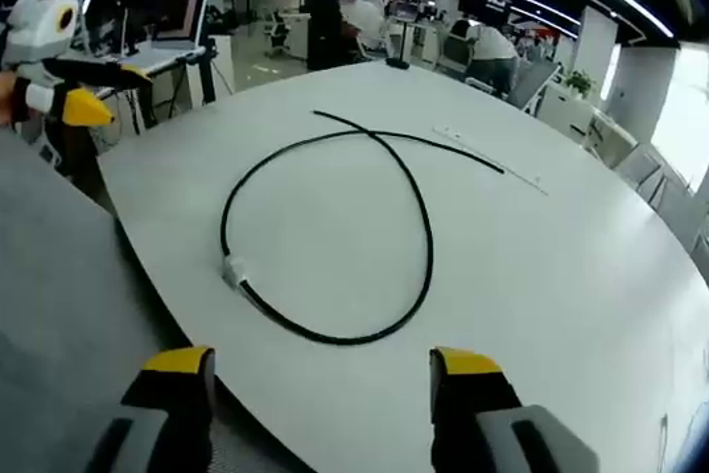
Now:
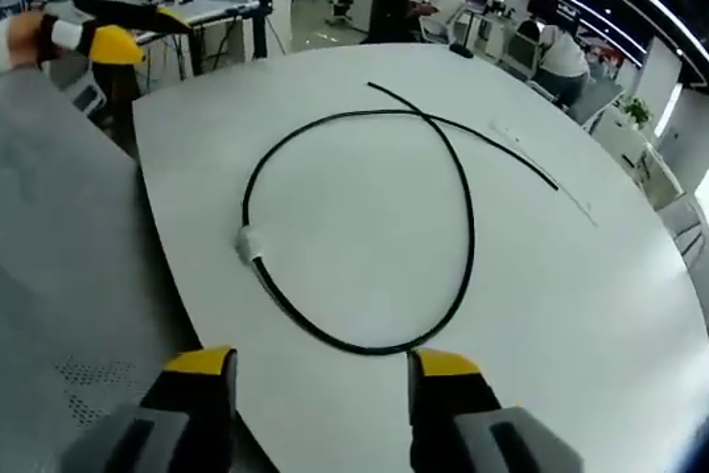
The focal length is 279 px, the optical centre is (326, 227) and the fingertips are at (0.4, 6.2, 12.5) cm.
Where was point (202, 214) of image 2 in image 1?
[185, 252]
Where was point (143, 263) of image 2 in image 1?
[138, 306]
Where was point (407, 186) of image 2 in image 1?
[362, 198]
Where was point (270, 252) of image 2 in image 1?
[254, 275]
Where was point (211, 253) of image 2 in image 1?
[202, 284]
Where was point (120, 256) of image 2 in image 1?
[117, 302]
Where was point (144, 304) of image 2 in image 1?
[143, 343]
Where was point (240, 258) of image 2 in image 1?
[228, 284]
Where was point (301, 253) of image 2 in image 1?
[280, 270]
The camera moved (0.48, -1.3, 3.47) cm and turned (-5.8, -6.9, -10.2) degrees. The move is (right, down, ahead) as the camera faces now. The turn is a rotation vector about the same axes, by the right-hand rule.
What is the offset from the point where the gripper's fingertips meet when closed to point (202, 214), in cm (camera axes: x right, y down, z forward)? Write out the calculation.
Same point in image 1: (185, 252)
Lens distortion: too large to triangulate
Estimated depth ≈ 27.1 cm
Right of the camera ≈ -12.9 cm
Down from the camera ≈ -1.4 cm
From the fingertips = (right, down, depth) - fingertips = (-12.9, -1.4, 27.1) - (0.4, 6.2, 12.5) = (-13.3, -7.6, 14.6) cm
Between the fingers? no
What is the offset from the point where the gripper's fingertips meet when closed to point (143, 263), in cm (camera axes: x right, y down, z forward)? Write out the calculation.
Same point in image 1: (138, 306)
Lens distortion: too large to triangulate
Estimated depth ≈ 24.5 cm
Right of the camera ≈ -19.2 cm
Down from the camera ≈ 3.8 cm
From the fingertips = (right, down, depth) - fingertips = (-19.2, 3.8, 24.5) - (0.4, 6.2, 12.5) = (-19.6, -2.4, 12.0) cm
Between the fingers? no
